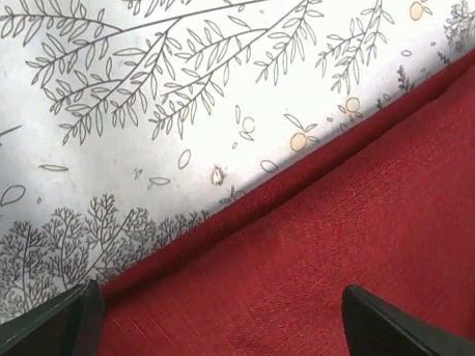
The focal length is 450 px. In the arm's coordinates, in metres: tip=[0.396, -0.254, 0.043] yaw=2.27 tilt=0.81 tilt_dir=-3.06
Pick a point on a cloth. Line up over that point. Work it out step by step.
Cloth: pixel (389, 217)
Going straight down, the gripper lands at: (182, 267)
Error right in the image ≈ 0.114 m
Error up in the image ≈ 0.008 m
Image right, in the arm's axes = (cos(yaw), sin(yaw)) = (cos(2.27), sin(2.27)) = (-0.644, 0.765)
Image up, in the arm's axes = (-sin(yaw), cos(yaw)) = (-0.765, -0.644)
Move = error right · image right + error up · image up = 0.114 · (-0.644, 0.765) + 0.008 · (-0.765, -0.644) = (-0.080, 0.082) m
Goal = tip + move = (0.396, -0.254) + (-0.080, 0.082) = (0.316, -0.172) m
Distance to move = √((-0.080)² + 0.082²) = 0.115 m
Lined up before the move (within 0.02 m)? 0.115 ≥ 0.02, so no
